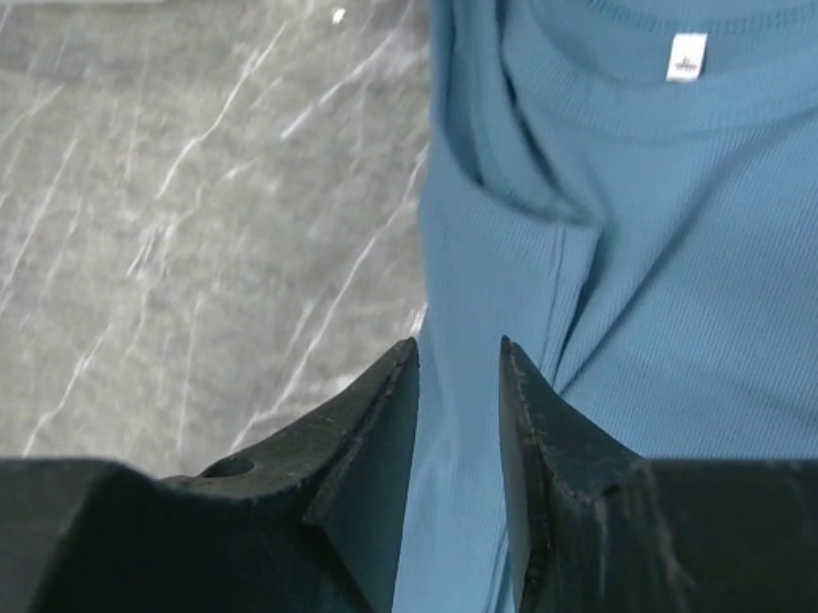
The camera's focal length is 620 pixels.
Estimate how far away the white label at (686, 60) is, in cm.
20.7
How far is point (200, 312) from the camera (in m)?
0.347
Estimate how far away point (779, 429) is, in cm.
21.1
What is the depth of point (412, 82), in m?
0.276
